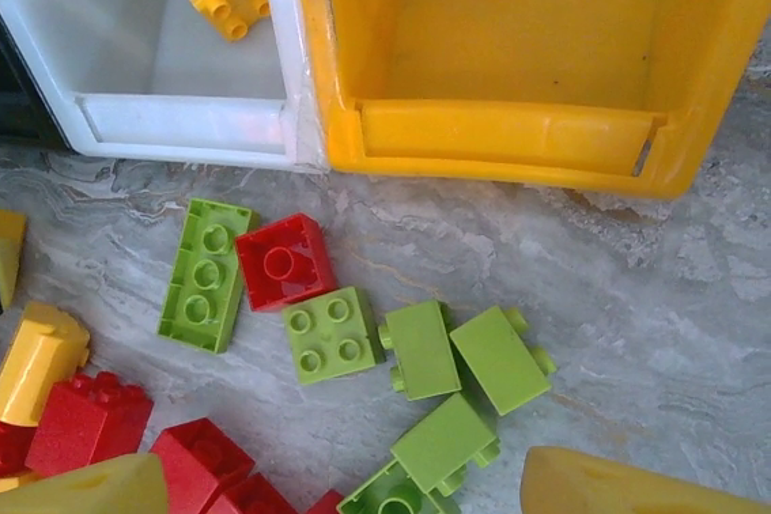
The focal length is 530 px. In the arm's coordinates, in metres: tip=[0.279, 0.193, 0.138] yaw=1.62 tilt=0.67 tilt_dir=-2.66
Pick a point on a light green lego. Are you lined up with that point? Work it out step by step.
Light green lego: pixel (412, 329)
Spot straight below the gripper: (427, 418)
Gap right in the image: about -0.004 m
Gap up in the image: about 0.030 m
Image right, in the arm's axes = (cos(yaw), sin(yaw)) = (cos(1.62), sin(1.62)) = (-0.049, 0.999)
Image up, in the arm's axes = (-sin(yaw), cos(yaw)) = (-0.999, -0.049)
Move = gap right * image right + gap up * image up = -0.004 * (-0.049, 0.999) + 0.030 * (-0.999, -0.049) = (-0.030, -0.005) m
Goal = tip + move = (0.279, 0.193) + (-0.030, -0.005) = (0.249, 0.188) m
Distance to move = sqrt((-0.030)^2 + (-0.005)^2) = 0.030 m
Lined up (within 0.02 m)? 0.030 >= 0.02, so no
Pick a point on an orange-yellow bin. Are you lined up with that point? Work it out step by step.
Orange-yellow bin: pixel (558, 67)
Spot straight below the gripper: (427, 418)
Gap right in the image: about 0.053 m
Gap up in the image: about 0.131 m
Image right, in the arm's axes = (cos(yaw), sin(yaw)) = (cos(1.62), sin(1.62)) = (-0.049, 0.999)
Image up, in the arm's axes = (-sin(yaw), cos(yaw)) = (-0.999, -0.049)
Move = gap right * image right + gap up * image up = 0.053 * (-0.049, 0.999) + 0.131 * (-0.999, -0.049) = (-0.133, 0.047) m
Goal = tip + move = (0.279, 0.193) + (-0.133, 0.047) = (0.146, 0.240) m
Distance to move = sqrt((-0.133)^2 + 0.047^2) = 0.141 m
Lined up (within 0.02 m)? 0.141 >= 0.02, so no
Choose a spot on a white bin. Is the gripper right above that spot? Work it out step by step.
White bin: pixel (138, 78)
Spot straight below the gripper: (427, 418)
Gap right in the image: about -0.133 m
Gap up in the image: about 0.155 m
Image right, in the arm's axes = (cos(yaw), sin(yaw)) = (cos(1.62), sin(1.62)) = (-0.049, 0.999)
Image up, in the arm's axes = (-sin(yaw), cos(yaw)) = (-0.999, -0.049)
Move = gap right * image right + gap up * image up = -0.133 * (-0.049, 0.999) + 0.155 * (-0.999, -0.049) = (-0.148, -0.140) m
Goal = tip + move = (0.279, 0.193) + (-0.148, -0.140) = (0.131, 0.053) m
Distance to move = sqrt((-0.148)^2 + (-0.140)^2) = 0.204 m
Lined up (within 0.02 m)? 0.204 >= 0.02, so no
